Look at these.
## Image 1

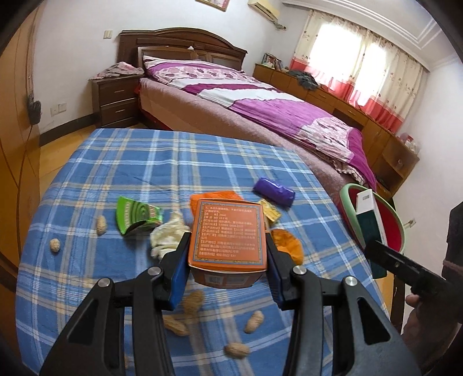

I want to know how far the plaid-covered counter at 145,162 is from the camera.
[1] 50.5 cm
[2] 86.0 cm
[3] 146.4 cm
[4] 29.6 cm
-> [4] 29.6 cm
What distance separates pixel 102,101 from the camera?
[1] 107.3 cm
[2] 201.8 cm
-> [1] 107.3 cm
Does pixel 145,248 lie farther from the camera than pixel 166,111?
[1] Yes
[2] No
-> [2] No
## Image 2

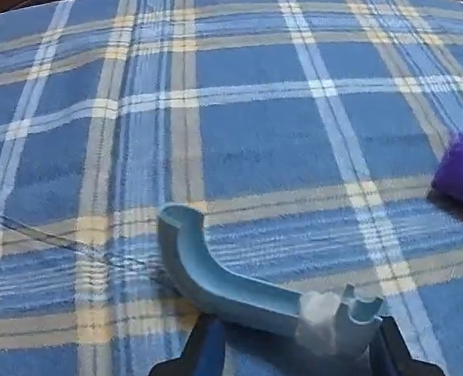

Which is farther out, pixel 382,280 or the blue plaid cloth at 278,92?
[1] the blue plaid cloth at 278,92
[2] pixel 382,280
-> [1] the blue plaid cloth at 278,92
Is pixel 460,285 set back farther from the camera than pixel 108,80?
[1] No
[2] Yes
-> [1] No
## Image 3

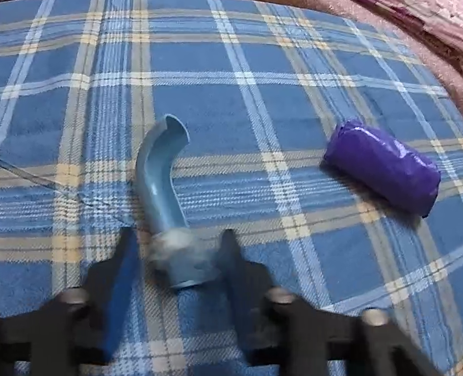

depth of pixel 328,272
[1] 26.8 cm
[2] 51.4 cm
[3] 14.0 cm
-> [3] 14.0 cm
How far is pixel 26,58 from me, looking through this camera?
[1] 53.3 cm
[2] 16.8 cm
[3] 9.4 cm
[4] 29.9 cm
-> [2] 16.8 cm
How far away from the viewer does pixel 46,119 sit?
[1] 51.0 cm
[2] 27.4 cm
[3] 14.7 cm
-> [3] 14.7 cm
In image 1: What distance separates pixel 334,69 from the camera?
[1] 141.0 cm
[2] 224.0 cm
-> [2] 224.0 cm
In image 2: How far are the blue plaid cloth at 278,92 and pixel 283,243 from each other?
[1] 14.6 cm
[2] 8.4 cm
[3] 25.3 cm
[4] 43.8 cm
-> [2] 8.4 cm
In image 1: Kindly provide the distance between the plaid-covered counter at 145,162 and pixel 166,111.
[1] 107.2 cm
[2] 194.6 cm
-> [1] 107.2 cm
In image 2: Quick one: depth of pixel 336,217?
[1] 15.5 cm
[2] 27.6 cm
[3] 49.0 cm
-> [1] 15.5 cm
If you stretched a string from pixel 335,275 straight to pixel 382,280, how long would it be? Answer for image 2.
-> 1.7 cm
